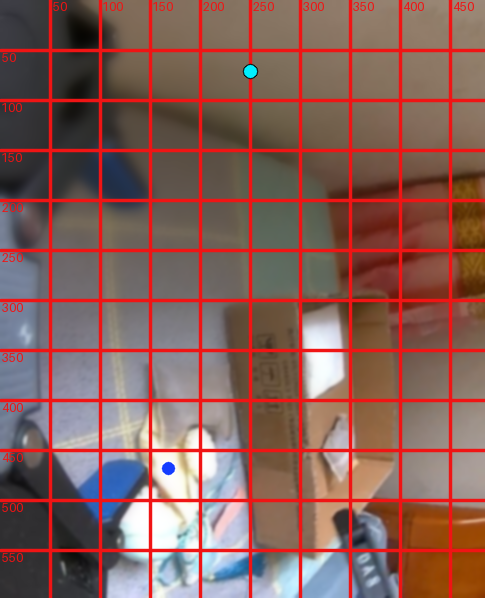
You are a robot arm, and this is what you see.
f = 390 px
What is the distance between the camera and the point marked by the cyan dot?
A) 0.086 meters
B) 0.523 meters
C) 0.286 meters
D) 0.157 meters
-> C
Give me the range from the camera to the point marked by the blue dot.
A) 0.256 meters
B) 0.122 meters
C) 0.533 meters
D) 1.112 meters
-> A
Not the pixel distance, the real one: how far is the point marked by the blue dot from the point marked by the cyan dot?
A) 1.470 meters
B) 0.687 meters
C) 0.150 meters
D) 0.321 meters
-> D
